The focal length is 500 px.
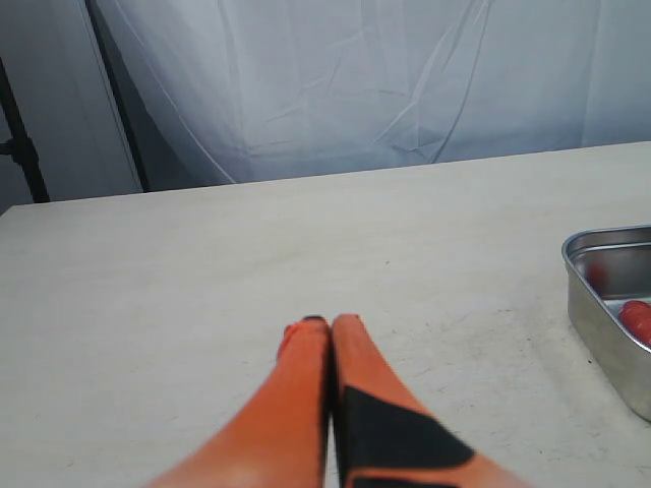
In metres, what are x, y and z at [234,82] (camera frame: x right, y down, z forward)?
(-0.123, -0.191, 0.692)

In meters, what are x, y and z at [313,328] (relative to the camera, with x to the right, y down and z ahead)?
(-0.002, 0.023, 0.107)

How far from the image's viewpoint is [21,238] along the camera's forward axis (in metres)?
0.607

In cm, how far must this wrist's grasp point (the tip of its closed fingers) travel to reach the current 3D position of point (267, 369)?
27.6

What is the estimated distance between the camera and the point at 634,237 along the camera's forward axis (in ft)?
1.275

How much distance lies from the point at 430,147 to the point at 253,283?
390 mm

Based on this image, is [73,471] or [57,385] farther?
[57,385]

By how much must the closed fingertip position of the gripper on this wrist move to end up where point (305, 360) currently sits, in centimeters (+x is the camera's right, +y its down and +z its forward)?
(-0.5, -0.6, -2.7)

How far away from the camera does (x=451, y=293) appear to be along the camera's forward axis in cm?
44.0

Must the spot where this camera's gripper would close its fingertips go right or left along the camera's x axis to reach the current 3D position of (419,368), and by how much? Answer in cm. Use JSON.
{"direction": "right", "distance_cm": 6.8}

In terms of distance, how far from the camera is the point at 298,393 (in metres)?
0.082

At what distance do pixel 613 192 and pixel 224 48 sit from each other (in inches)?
20.16

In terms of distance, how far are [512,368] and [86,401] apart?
30.8 centimetres

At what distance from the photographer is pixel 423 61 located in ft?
2.261

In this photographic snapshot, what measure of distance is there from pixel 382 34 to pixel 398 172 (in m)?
0.184

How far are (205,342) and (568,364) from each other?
10.85 inches

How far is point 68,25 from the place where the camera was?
924mm

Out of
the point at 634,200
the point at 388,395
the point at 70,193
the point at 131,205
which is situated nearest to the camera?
the point at 388,395

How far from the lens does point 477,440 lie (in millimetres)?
312

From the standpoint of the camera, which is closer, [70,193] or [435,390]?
[435,390]

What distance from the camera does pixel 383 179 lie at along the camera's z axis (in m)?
0.664

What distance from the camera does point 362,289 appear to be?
1.502ft

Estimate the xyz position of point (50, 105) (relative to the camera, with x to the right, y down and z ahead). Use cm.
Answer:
(-53.8, -22.9, 99.6)

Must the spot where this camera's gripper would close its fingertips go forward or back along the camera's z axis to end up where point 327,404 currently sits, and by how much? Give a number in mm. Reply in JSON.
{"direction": "back", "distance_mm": 25}

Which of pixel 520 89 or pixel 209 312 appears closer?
pixel 209 312

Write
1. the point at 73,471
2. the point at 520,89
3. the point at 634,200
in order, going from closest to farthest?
the point at 73,471, the point at 634,200, the point at 520,89

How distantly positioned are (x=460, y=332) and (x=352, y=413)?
34.1 cm
